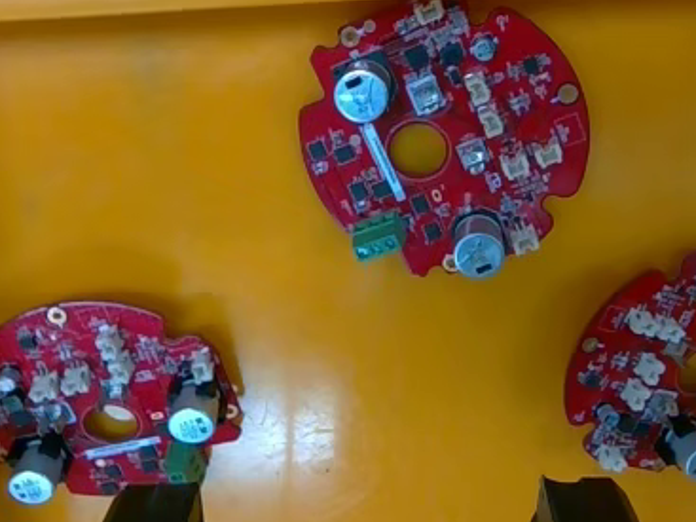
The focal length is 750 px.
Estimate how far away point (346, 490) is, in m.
0.288
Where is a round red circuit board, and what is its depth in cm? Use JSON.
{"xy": [509, 118], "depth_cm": 23.3}
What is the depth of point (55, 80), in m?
0.236
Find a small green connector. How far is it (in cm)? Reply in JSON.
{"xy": [376, 236], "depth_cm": 23.9}
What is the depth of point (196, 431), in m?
0.248
